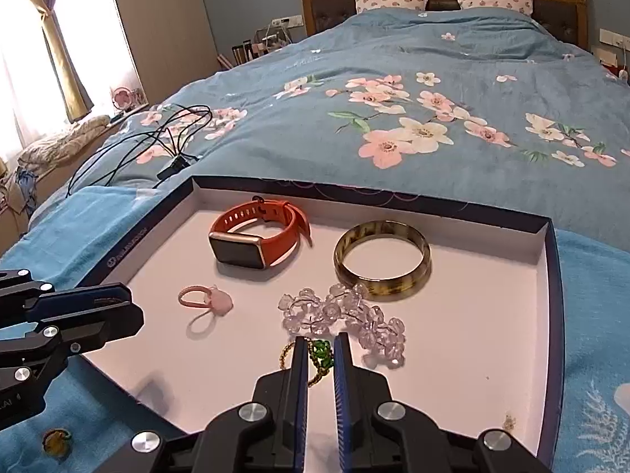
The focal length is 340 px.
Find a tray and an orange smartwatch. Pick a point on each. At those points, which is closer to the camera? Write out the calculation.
Tray: at (485, 330), depth ≈ 16.9 cm
Orange smartwatch: at (239, 249), depth ≈ 22.4 cm
Comparison: 16.9 < 22.4
Closer to the camera: tray
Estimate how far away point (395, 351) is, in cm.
16.8
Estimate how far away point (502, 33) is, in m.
1.13
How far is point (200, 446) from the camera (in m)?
0.07
